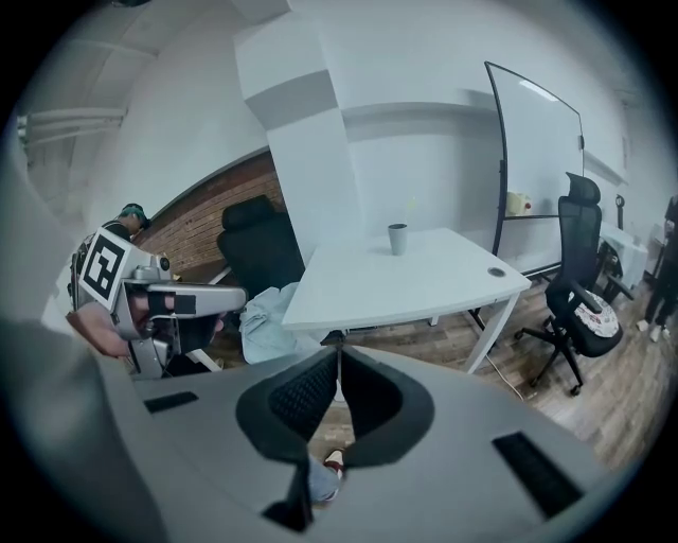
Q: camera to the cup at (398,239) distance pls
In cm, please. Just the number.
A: 61.0
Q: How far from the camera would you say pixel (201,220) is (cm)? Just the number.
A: 113.4
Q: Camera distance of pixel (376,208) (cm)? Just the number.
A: 100.3
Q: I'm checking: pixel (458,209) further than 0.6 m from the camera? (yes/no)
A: Yes.
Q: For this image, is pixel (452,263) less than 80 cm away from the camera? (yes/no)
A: Yes.
